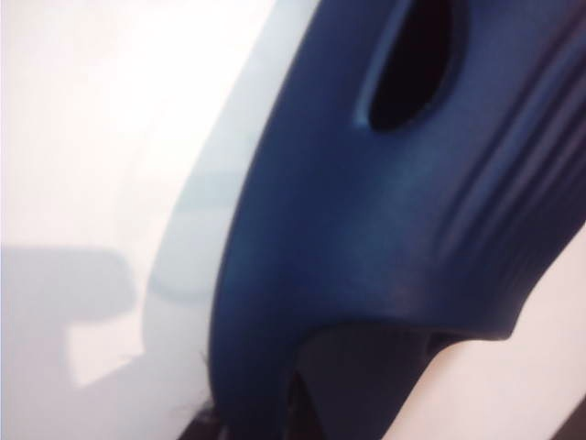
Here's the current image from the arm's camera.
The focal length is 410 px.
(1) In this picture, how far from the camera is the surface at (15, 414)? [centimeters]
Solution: Estimated at 15.6 cm.
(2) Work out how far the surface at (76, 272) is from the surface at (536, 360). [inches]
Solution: That's roughly 8.0 in.
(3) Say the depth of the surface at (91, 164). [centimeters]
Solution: Approximately 16.4 cm.
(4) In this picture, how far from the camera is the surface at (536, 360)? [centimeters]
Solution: About 19.4 cm from the camera.
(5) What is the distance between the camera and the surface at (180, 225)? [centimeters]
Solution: Maybe 16.9 cm.
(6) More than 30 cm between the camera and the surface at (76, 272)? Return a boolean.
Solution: False
